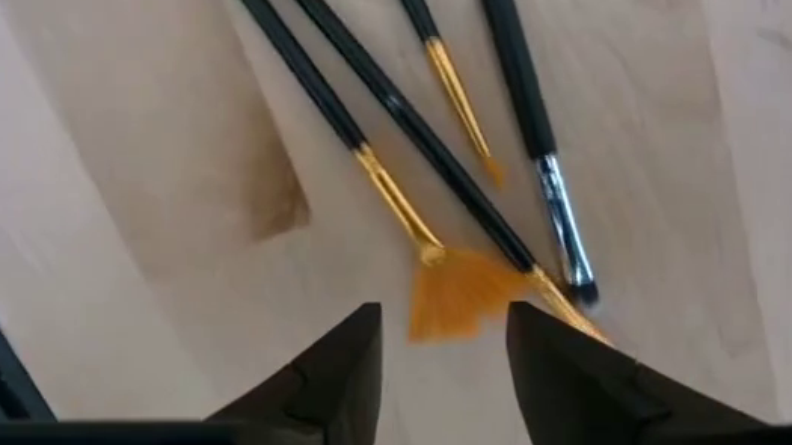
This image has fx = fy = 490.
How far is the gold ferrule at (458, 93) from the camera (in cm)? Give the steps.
Physical span ≈ 2.8 cm
Edge pixels: (430, 38), (489, 155)
Span in pixels = √((489 − 430)² + (155 − 38)²) = 131 px
Depth = focal length × physical span ÷ span in pixels = 490 × 2.8 ÷ 131 = 10.5 cm
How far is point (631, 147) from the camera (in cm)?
11.0
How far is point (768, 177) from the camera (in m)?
0.11
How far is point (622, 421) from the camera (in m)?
0.06
